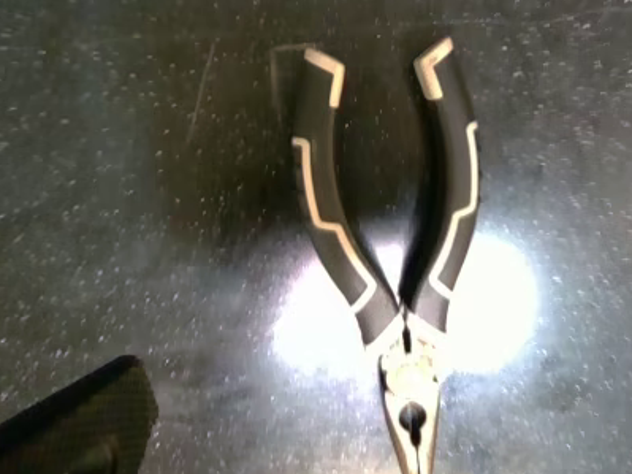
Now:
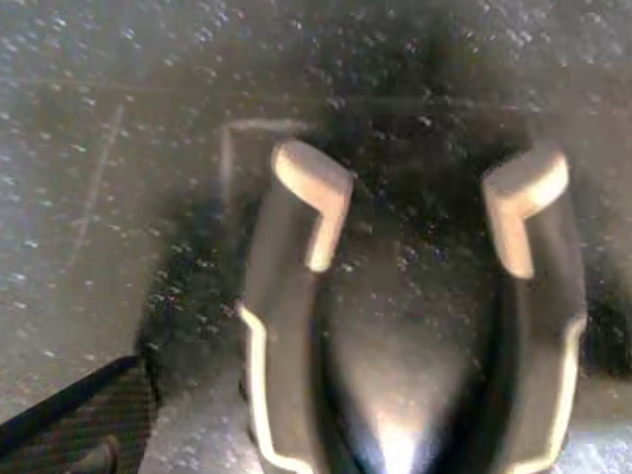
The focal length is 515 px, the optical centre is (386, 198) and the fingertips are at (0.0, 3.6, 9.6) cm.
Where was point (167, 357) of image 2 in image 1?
[247, 194]
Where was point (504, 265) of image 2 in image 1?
[427, 96]
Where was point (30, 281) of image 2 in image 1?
[165, 154]
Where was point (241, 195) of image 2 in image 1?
[282, 89]
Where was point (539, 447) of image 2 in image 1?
[465, 199]
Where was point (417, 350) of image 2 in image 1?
[393, 174]
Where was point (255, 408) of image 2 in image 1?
[307, 195]
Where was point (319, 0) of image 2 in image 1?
out of view
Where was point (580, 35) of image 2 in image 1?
out of view
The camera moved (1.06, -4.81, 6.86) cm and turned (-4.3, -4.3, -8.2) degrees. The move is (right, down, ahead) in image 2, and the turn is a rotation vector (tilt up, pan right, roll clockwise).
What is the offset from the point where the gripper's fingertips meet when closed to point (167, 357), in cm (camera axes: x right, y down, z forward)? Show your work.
Same point in image 1: (247, 194)
Lens distortion: small
With the camera's turn undone = (247, 194) rotated by (4.3, 4.3, 8.2) degrees = (292, 139)
Parallax in y = 139 - 357 = -218 px
Pixels from centre = 139 - 198 = -59 px
Depth = (focal length × move down - pixels from centre × move ahead) / parallax = (515 × (-4.81) - (-59) × 6.86) / (-218) = (-2477.15 - (-404.74)) / (-218) = -2072.41 / (-218) = 9.5 cm
Right of the camera = (x - centre x) × depth / focal length = (167 - 386) × 9.5 / 515 = -4.0 cm
Down from the camera = (y - centre y) × depth / focal length = (357 - 198) × 9.5 / 515 = 2.9 cm
From the fingertips = (right, down, depth) - fingertips = (-4.0, 2.9, 9.5) - (0.0, 3.6, 9.6) = (-4.0, -0.7, -0.1) cm
Is that point where the fingertips would close? maybe
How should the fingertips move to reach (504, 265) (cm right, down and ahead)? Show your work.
Same point in image 1: (427, 96)
Lens distortion: small
With the camera's turn undone = (427, 96) rotated by (4.3, 4.3, 8.2) degrees = (485, 64)
Parallax in y = 64 - 265 = -201 px
Pixels from centre = 64 - 198 = -134 px
Depth = (focal length × move down - pixels from centre × move ahead) / parallax = (515 × (-4.81) - (-134) × 6.86) / (-201) = (-2477.15 - (-919.24)) / (-201) = -1557.91 / (-201) = 7.8 cm
Right of the camera = (x - centre x) × depth / focal length = (504 - 386) × 7.8 / 515 = 1.8 cm
Down from the camera = (y - centre y) × depth / focal length = (265 - 198) × 7.8 / 515 = 1.0 cm
From the fingertips = (right, down, depth) - fingertips = (1.8, 1.0, 7.8) - (0.0, 3.6, 9.6) = (1.8, -2.6, -1.8) cm
Is that point where the fingertips would close? no
